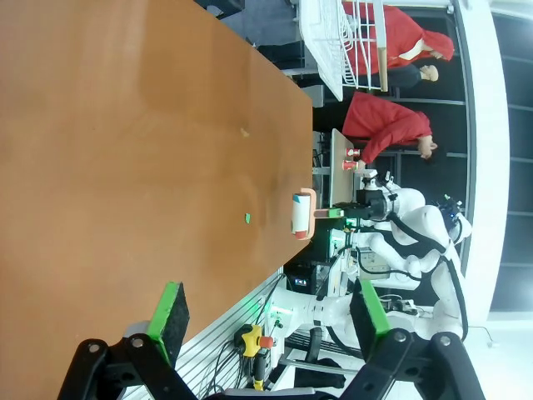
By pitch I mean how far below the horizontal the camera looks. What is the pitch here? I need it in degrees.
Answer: 22 deg
